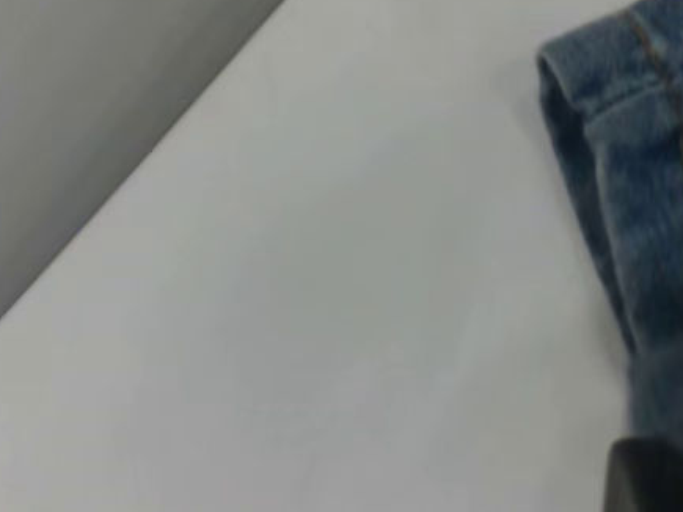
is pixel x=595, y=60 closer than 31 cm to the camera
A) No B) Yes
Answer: B
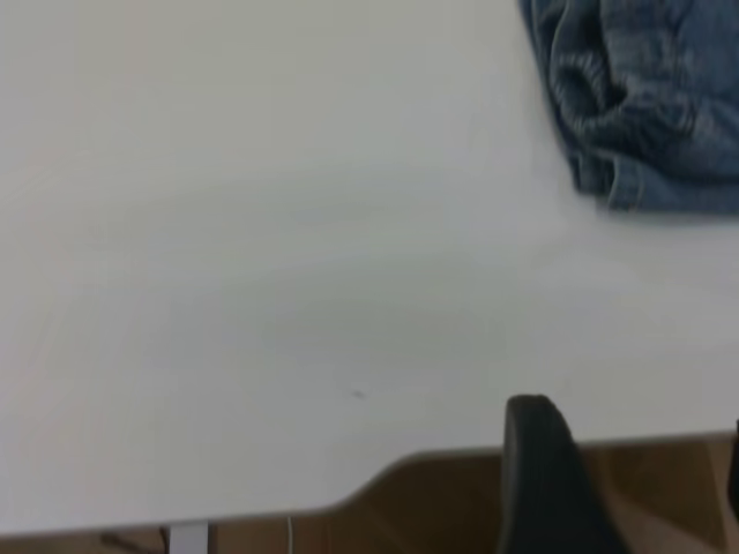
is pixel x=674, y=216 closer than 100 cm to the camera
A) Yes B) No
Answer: A
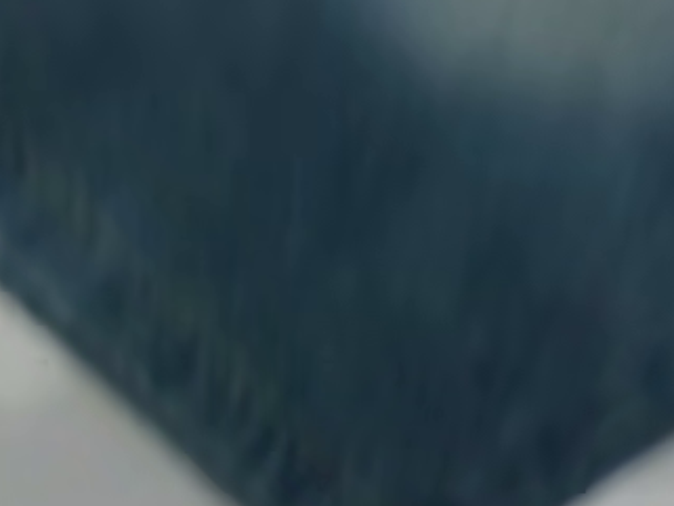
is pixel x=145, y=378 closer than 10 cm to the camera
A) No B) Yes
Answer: A
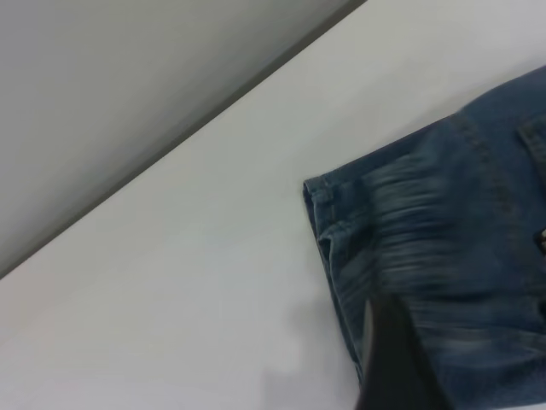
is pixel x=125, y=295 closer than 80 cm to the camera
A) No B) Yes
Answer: B
